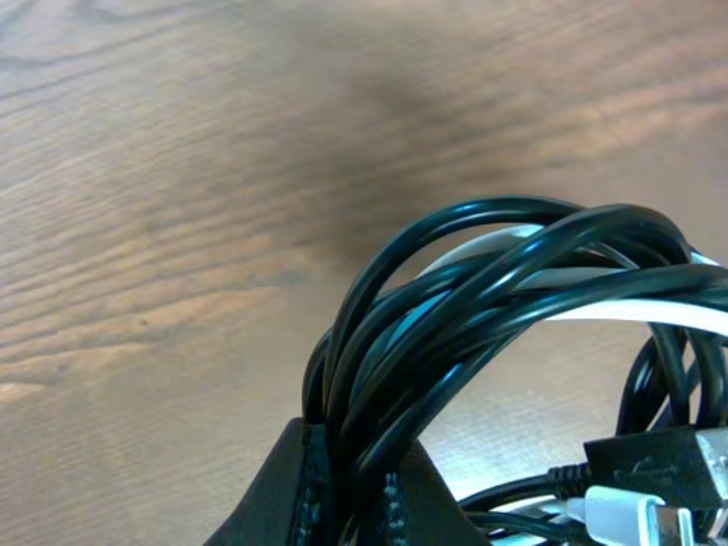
- Which is the closer of the two, the spot at (337, 519) or the spot at (345, 254)?
- the spot at (337, 519)
- Which is the closer of the two, the spot at (648, 116) or the spot at (85, 161)?
- the spot at (648, 116)
- camera to the spot at (90, 275) distance pls
- about 308 mm
- Estimate how far from the lens the spot at (196, 489) is.
- about 274 mm
- From this vantage point, how far off is the spot at (143, 223)?
- about 309 mm
- Report the point-to-point distance between the spot at (143, 223) and the spot at (196, 489).
- about 164 mm
